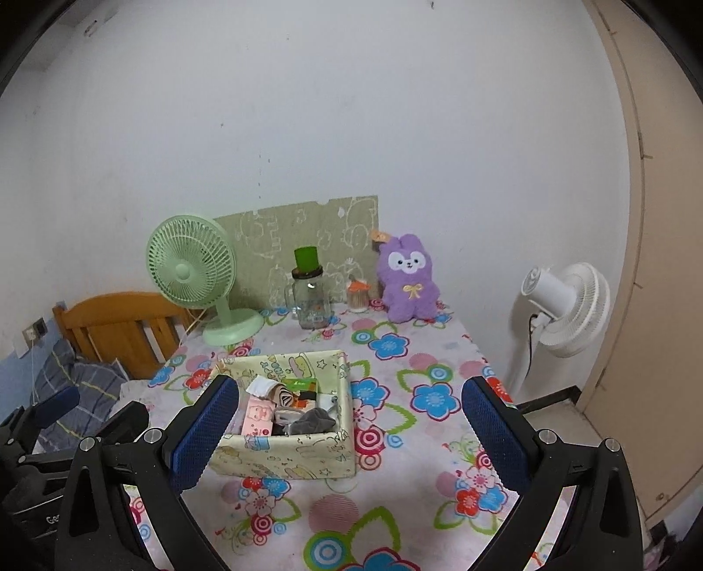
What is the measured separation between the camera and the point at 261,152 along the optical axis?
1.922 feet

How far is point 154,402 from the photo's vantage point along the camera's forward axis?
41.0 centimetres

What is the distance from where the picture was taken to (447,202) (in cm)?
65.3

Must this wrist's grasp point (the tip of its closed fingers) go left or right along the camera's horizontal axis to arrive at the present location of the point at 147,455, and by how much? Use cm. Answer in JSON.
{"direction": "left", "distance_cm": 6.0}

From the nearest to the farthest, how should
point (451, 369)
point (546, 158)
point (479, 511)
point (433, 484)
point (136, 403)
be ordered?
point (136, 403) < point (479, 511) < point (433, 484) < point (451, 369) < point (546, 158)

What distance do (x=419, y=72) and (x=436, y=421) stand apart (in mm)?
782

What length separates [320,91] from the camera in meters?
0.522

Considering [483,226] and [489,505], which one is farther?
[483,226]

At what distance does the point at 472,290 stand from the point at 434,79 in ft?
2.042

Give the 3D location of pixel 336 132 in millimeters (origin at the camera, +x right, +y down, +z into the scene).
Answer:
(-33, -415, 574)

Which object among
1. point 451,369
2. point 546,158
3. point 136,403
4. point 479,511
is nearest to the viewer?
point 136,403

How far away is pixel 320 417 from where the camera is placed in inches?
11.51

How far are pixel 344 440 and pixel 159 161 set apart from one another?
2.725ft

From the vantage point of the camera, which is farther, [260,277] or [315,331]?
[260,277]

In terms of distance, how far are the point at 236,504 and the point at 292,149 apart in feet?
2.360

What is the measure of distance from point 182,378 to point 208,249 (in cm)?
28.0

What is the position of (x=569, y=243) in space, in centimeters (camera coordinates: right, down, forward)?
(76.6, -19.8, 69.5)

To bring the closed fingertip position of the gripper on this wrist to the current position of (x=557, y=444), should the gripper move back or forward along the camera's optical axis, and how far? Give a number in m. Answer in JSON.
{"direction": "back", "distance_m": 0.073}

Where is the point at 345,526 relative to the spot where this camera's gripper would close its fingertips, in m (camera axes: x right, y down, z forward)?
(-0.006, 0.212, 0.092)

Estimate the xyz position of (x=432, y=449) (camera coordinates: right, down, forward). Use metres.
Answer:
(0.109, 0.196, 0.306)

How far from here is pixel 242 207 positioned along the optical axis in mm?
644

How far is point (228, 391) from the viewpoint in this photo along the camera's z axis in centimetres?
9.8

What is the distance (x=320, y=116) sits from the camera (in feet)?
1.815

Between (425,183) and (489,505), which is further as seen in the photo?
(425,183)

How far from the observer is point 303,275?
580mm

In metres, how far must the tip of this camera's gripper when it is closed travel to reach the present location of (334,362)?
0.256

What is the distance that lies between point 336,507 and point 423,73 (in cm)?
89.2
